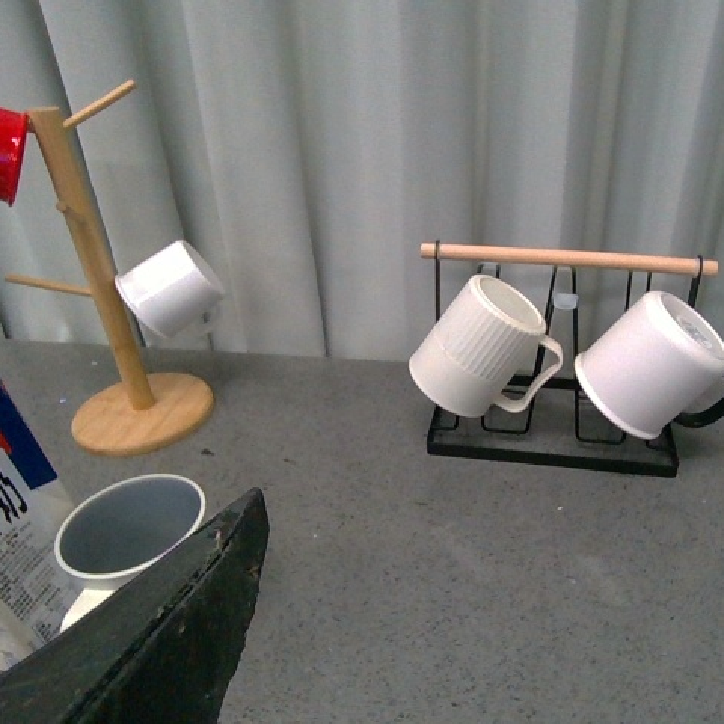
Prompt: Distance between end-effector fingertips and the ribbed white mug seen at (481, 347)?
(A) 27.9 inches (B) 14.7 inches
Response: (B)

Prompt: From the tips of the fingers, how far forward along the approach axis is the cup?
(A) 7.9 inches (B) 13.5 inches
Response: (A)

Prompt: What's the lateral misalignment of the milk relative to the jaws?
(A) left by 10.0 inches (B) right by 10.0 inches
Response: (A)

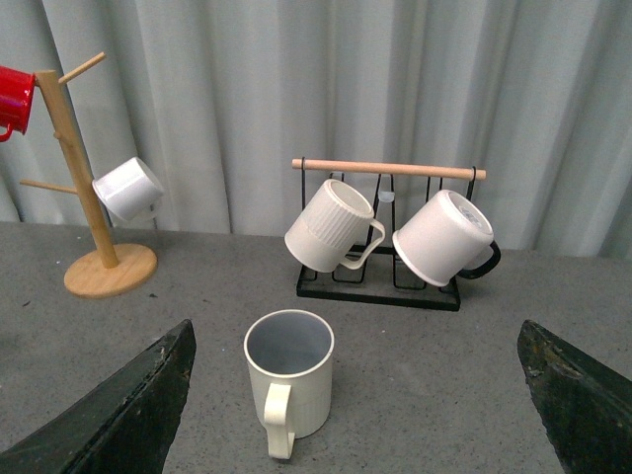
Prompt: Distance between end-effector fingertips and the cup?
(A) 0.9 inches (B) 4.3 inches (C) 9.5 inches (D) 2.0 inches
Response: (C)

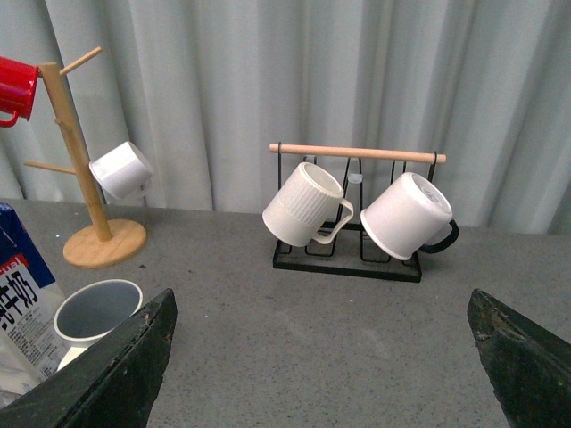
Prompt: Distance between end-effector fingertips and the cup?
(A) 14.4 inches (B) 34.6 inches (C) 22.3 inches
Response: (A)

